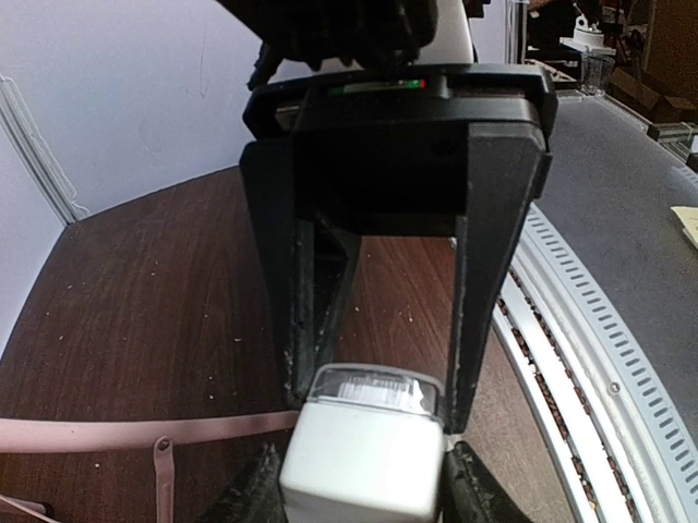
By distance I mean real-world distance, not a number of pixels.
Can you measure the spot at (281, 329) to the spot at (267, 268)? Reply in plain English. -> The Euclidean distance from the spot at (281, 329) to the spot at (267, 268) measures 1.7 cm.
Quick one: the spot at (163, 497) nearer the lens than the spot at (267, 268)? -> no
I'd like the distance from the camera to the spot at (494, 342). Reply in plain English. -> The estimated depth of the spot at (494, 342) from the camera is 31.6 cm.
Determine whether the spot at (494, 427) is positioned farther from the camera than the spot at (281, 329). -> yes
